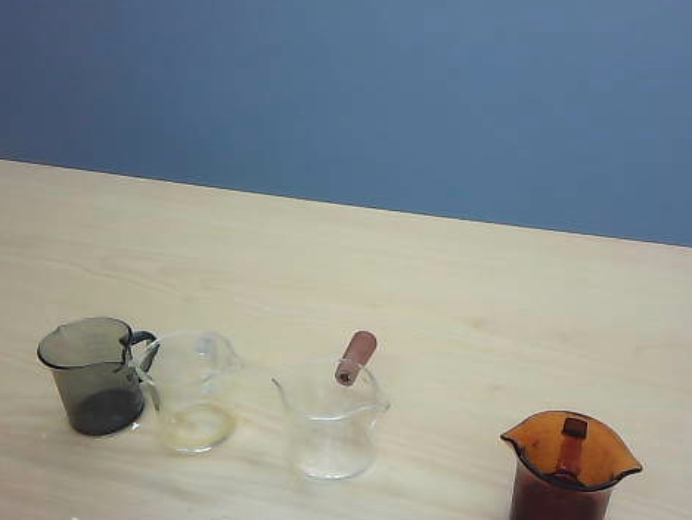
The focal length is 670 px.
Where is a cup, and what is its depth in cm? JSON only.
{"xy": [89, 353], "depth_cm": 46.6}
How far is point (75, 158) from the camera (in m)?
0.869
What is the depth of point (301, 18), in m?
0.683
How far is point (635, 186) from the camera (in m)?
0.673
